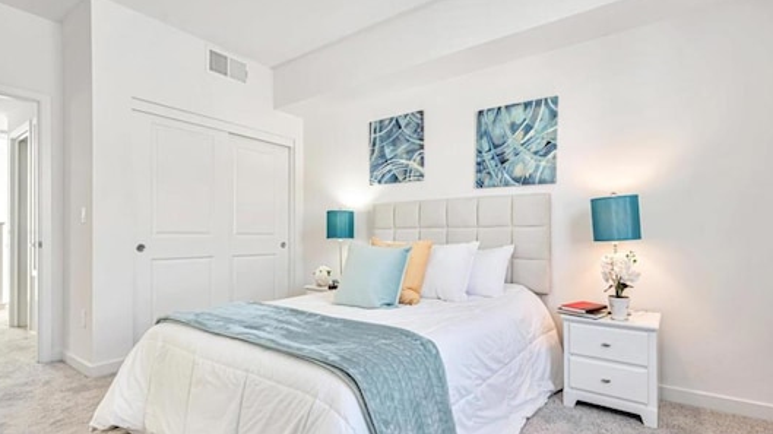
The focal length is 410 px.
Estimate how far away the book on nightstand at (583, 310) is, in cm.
251.0
